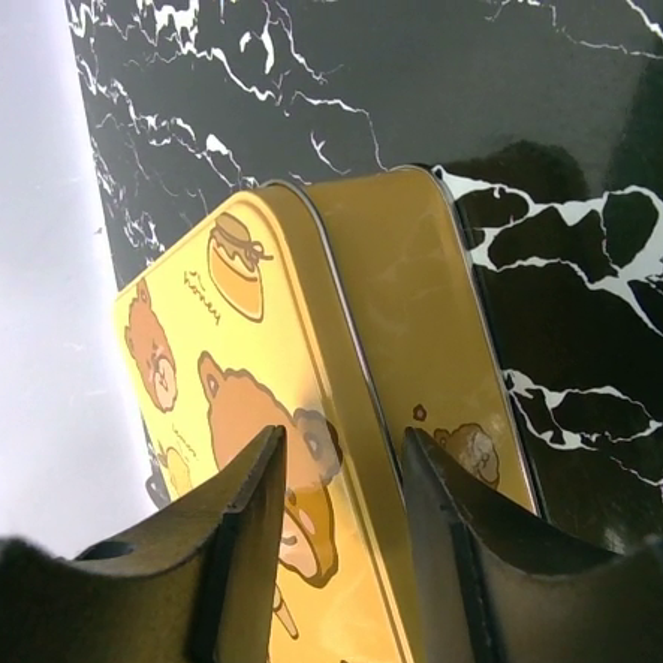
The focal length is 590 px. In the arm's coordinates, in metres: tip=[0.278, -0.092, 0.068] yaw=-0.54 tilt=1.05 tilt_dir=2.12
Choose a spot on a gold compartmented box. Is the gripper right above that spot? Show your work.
Gold compartmented box: pixel (316, 313)
Where the gripper would land: (355, 437)
Offset right in the image ≈ -0.010 m
Offset up in the image ≈ 0.031 m
Image right, in the arm's axes = (cos(yaw), sin(yaw)) = (cos(-0.54), sin(-0.54)) = (0.858, -0.514)
Image up, in the arm's axes = (-sin(yaw), cos(yaw)) = (0.514, 0.858)
Move = offset right × image right + offset up × image up = -0.010 × (0.858, -0.514) + 0.031 × (0.514, 0.858) = (0.007, 0.032) m
Goal = tip + move = (0.278, -0.092) + (0.007, 0.032) = (0.285, -0.060) m
Length of the move = √(0.007² + 0.032²) = 0.033 m
Lined up (within 0.02 m)? 0.033 ≥ 0.02, so no
